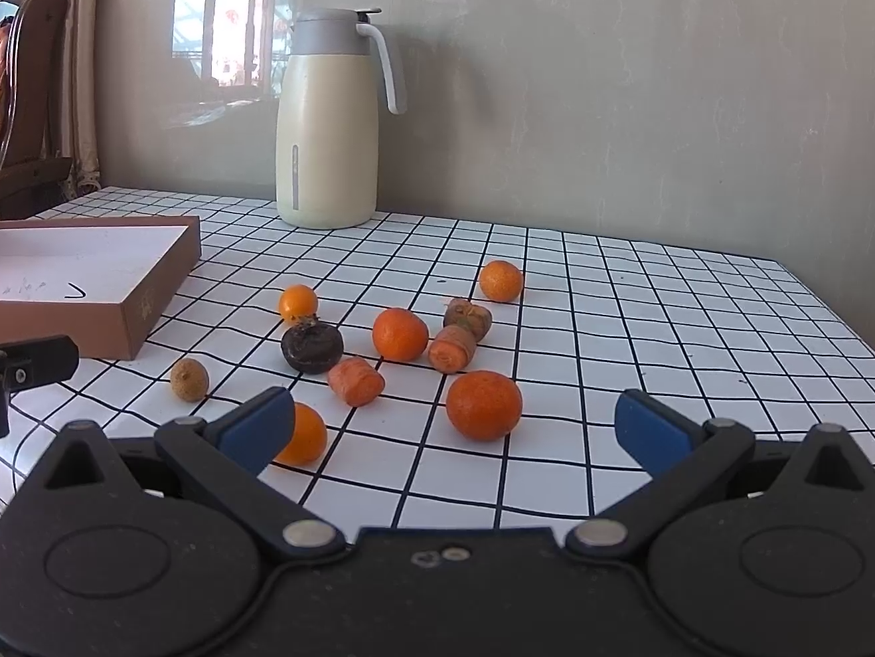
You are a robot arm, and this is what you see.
(1) After turning the picture upside down, would the smooth orange at x=485, y=404 end up nearer the bottom edge than the cream thermos jug?
Solution: No
(2) Cutting away the image from the bottom up, is the dark round fruit at x=311, y=344 gone before the cream thermos jug?
Solution: Yes
(3) Which border of the image, right or left, is nearer to the shallow brown cardboard tray at x=112, y=332?
Solution: Left
(4) If you stood in front of the camera facing into its lens, which hand would be on the side of the shallow brown cardboard tray at x=112, y=332: left or right?
Solution: Right
(5) If the camera image were flipped horizontally, on which side of the dark round fruit at x=311, y=344 would the smooth orange at x=485, y=404 appear, right or left?
Solution: Left
(6) Which way should I slide the picture under the crop box to centre the fruit box at x=97, y=281, right or left?
Solution: Right
